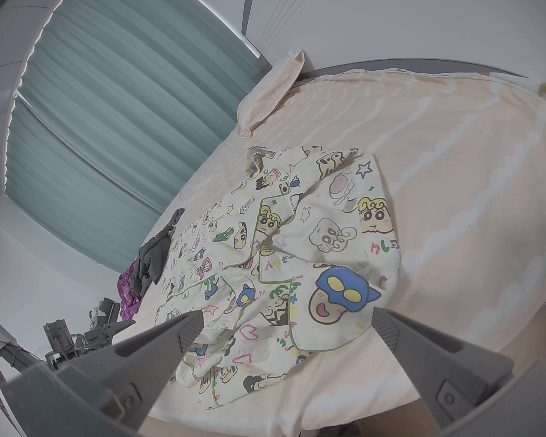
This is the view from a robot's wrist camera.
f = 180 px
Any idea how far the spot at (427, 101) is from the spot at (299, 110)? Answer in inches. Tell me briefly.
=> 14.7 in or so.
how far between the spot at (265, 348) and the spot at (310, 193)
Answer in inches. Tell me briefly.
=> Around 7.8 in, point to point.
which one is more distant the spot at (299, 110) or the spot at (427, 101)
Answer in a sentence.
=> It would be the spot at (299, 110).
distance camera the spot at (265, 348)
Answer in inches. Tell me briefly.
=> Looks like 6.2 in.
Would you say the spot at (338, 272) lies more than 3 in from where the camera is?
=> Yes.
